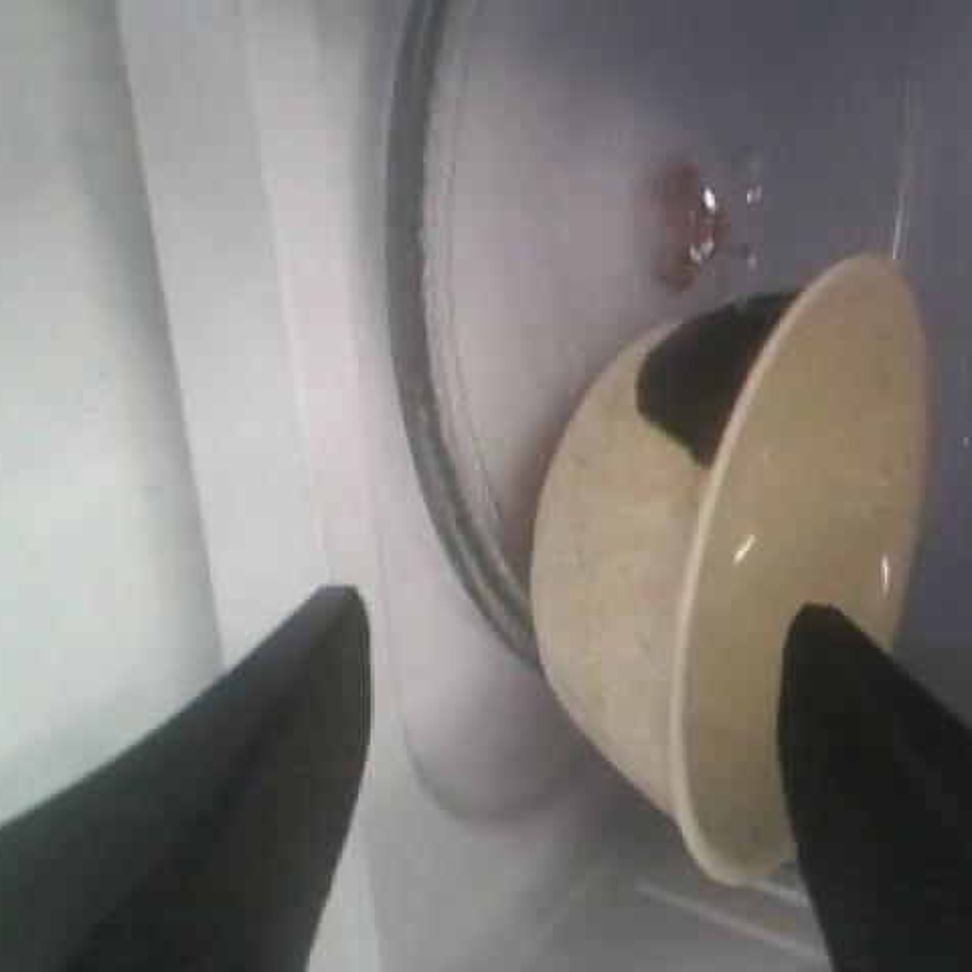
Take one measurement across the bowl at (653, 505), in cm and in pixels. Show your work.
True size ~ 9.6 cm
Edge pixels: (658, 804), (786, 293)
Size in the image = sqrt((786 - 658)**2 + (804 - 293)**2) = 527 px
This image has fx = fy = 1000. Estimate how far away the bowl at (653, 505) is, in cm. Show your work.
Distance from the camera = focal length * true size / size in the image = 1000 * 9.6 / 527 = 18.2 cm
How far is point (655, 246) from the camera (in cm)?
26.2
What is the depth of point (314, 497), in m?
0.167
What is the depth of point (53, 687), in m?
0.172
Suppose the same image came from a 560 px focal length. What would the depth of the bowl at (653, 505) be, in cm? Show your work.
Distance from the camera = focal length * true size / size in the image = 560 * 9.6 / 527 = 10.2 cm
